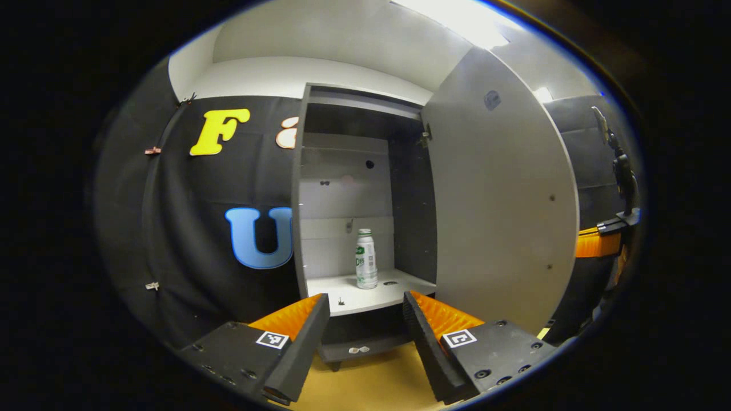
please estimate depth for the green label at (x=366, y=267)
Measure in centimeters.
50.8 centimeters
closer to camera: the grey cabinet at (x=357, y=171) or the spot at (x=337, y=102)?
the spot at (x=337, y=102)
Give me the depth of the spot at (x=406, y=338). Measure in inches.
16.6 inches
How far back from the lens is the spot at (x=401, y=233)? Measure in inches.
26.0 inches
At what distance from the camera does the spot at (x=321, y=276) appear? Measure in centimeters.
61.6 centimeters
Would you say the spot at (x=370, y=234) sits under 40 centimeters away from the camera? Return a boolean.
false
